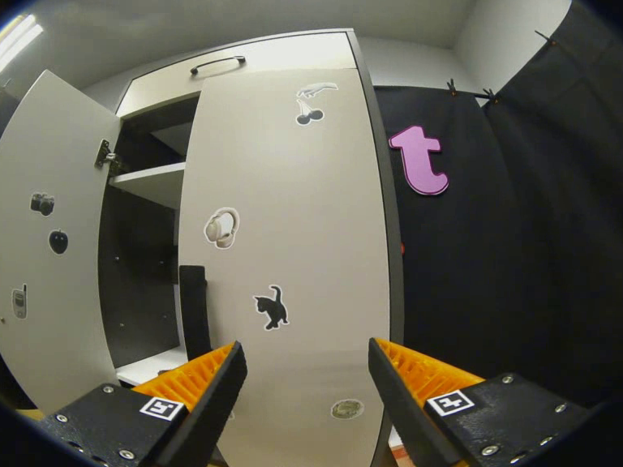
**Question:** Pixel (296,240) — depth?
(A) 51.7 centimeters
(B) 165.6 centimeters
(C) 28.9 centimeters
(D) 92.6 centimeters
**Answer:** (C)

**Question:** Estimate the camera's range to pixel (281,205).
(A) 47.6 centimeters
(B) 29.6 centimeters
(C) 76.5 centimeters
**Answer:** (B)

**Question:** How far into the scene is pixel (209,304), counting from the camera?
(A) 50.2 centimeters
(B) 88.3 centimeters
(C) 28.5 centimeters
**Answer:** (C)

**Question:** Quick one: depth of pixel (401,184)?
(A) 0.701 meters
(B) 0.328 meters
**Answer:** (A)

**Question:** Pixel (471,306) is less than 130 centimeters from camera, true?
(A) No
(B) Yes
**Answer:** (B)

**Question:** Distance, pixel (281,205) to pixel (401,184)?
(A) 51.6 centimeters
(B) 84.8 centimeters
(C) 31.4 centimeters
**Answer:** (A)

